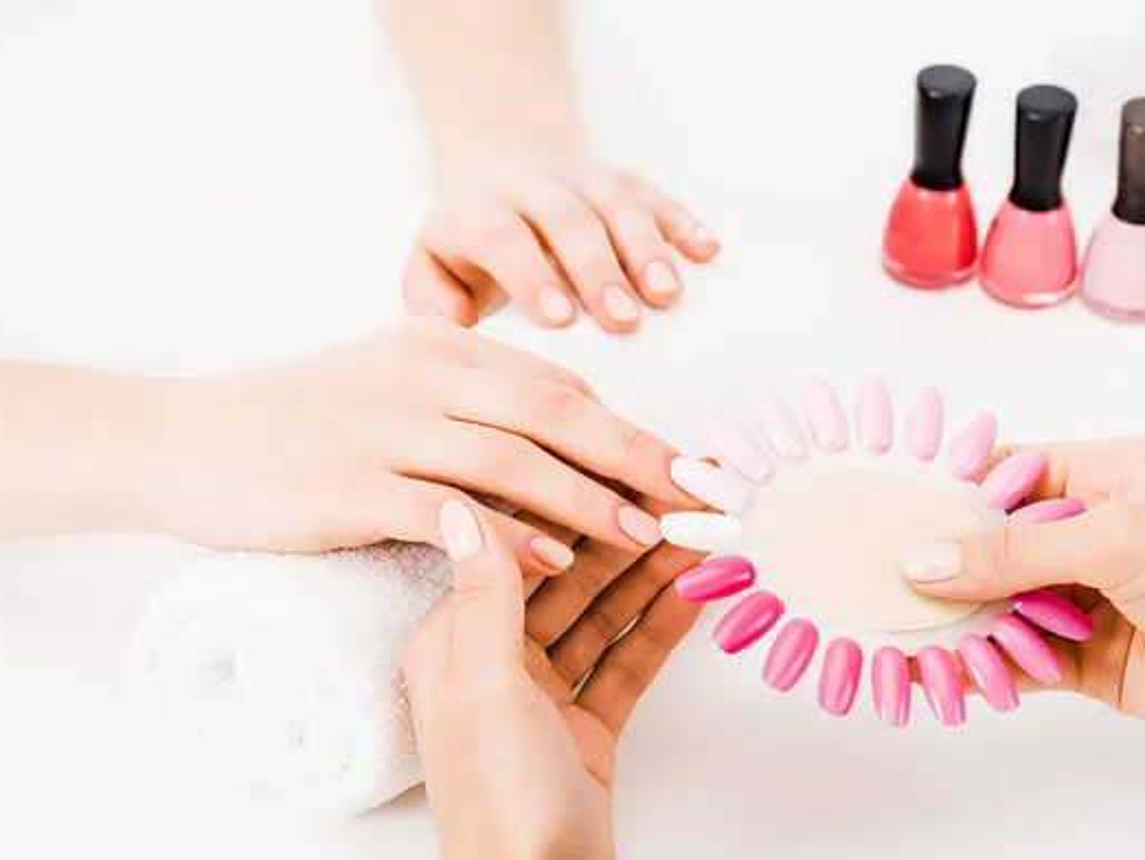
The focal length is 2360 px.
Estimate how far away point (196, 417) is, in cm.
72.5
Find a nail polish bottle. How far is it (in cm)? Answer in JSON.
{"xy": [935, 189], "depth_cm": 83.7}
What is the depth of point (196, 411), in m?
0.727
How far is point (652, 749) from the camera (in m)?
0.722
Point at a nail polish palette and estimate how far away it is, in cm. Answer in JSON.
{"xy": [854, 549], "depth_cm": 68.4}
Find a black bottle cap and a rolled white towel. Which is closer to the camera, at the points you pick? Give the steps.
Black bottle cap: pixel (1043, 145), depth ≈ 80.6 cm
Rolled white towel: pixel (292, 668), depth ≈ 66.7 cm
Compare the depths: 66.7 < 80.6
Closer: rolled white towel
